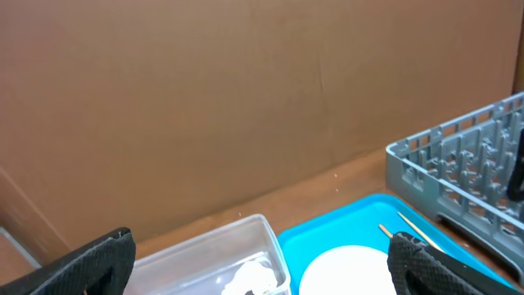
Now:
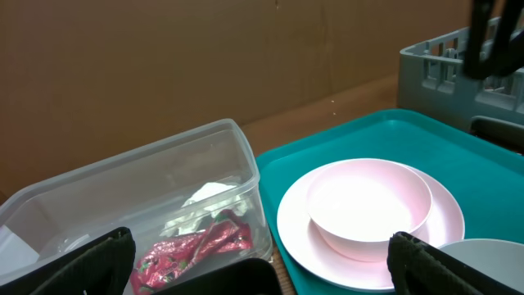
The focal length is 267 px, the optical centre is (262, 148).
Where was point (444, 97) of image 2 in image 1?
[417, 192]
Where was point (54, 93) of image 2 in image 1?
[120, 179]
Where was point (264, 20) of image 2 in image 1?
[281, 119]
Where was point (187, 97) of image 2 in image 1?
[220, 176]
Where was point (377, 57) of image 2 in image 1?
[371, 137]
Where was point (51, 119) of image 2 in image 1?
[116, 198]
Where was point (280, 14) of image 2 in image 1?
[293, 113]
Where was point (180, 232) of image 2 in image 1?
out of view
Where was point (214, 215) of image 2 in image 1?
out of view
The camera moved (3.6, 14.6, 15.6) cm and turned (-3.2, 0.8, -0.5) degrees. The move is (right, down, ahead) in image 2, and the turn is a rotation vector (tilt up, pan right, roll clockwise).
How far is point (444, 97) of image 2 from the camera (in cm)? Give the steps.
Same point in image 1: (417, 192)
Lens distortion: small
Corrected for the turn = (417, 192) rotated by (3.2, -0.8, 0.5) degrees = (411, 178)
Disparity in y = 178 − 97 = 81 px
Pixels from centre = 178 − 148 = 30 px
Depth = (focal length × move down − pixels from centre × move ahead) / disparity = (267 × 14.6 − 30 × 15.6) / 81 = (3898.2 − 468) / 81 = 3430.2 / 81 = 42.3 cm
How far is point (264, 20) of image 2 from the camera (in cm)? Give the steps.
Same point in image 1: (281, 119)
Lens distortion: small
Corrected for the turn = (281, 119) rotated by (3.2, -0.8, 0.5) degrees = (278, 104)
Disparity in y = 104 − 20 = 84 px
Pixels from centre = 104 − 148 = -44 px
Depth = (focal length × move down − pixels from centre × move ahead) / disparity = (267 × 14.6 − (-44) × 15.6) / 84 = (3898.2 − (-686.4)) / 84 = 4584.6 / 84 = 54.6 cm
